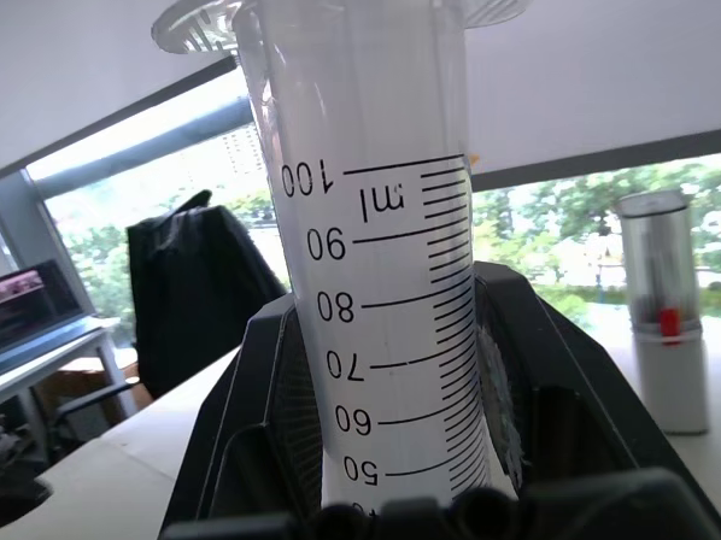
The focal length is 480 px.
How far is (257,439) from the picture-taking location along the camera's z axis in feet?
0.198

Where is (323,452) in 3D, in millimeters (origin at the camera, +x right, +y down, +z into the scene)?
(-7, 34, 88)

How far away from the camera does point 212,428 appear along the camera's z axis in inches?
2.44

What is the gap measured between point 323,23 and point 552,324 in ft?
0.180

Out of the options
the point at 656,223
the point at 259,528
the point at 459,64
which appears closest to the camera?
the point at 259,528

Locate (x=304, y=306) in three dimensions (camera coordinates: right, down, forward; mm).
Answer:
(-10, 6, 82)

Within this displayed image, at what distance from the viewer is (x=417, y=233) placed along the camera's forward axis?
7.4 cm

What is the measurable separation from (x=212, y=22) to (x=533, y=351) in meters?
0.073

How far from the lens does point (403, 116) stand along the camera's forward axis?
7.1 centimetres

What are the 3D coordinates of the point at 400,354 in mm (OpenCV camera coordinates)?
(7, 14, 80)

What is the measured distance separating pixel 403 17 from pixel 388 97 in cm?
1.1

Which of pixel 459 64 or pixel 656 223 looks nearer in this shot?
pixel 459 64

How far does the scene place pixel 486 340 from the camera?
84mm

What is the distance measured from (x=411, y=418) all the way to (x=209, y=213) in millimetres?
933

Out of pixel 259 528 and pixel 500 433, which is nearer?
pixel 259 528

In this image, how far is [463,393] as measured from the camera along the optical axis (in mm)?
86

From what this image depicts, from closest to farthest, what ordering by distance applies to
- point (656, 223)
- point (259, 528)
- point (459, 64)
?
1. point (259, 528)
2. point (459, 64)
3. point (656, 223)

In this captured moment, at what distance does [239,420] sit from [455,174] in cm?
4.9

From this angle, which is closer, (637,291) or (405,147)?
(405,147)

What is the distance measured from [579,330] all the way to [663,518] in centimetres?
2.5

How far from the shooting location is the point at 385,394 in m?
0.081

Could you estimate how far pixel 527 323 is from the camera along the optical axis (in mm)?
72

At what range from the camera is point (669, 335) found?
351mm
